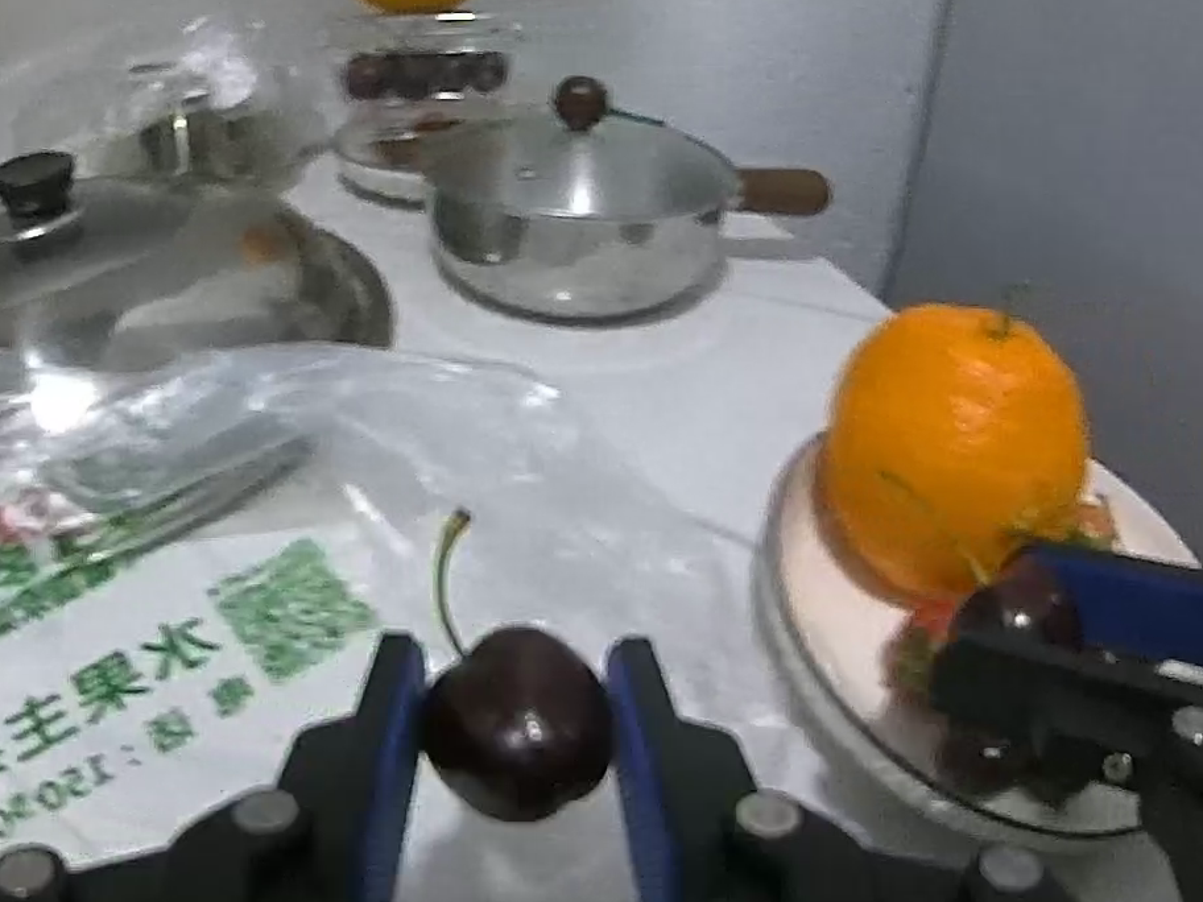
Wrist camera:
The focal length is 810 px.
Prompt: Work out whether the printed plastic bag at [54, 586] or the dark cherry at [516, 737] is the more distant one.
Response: printed plastic bag

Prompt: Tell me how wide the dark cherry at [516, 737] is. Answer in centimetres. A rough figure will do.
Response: 3

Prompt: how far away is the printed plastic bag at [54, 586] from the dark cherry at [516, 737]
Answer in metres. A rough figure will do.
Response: 0.22

